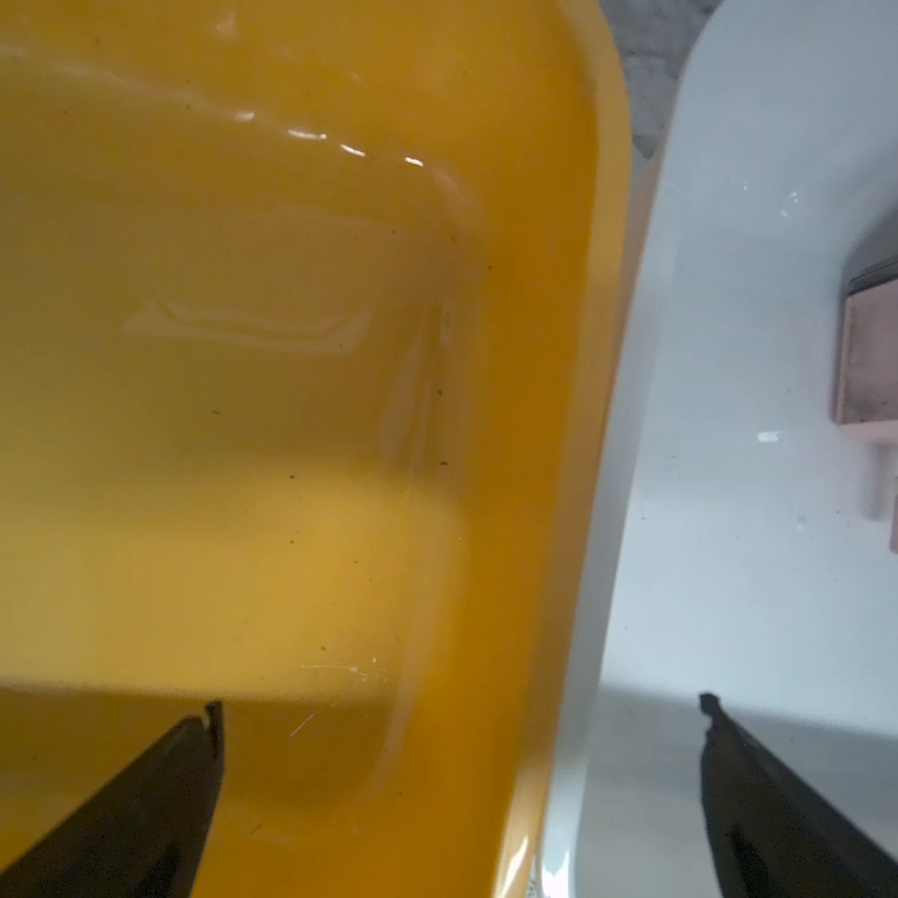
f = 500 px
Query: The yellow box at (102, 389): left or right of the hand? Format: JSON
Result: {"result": "left"}
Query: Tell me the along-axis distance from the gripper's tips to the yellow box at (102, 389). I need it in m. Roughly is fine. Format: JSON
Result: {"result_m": 0.08}
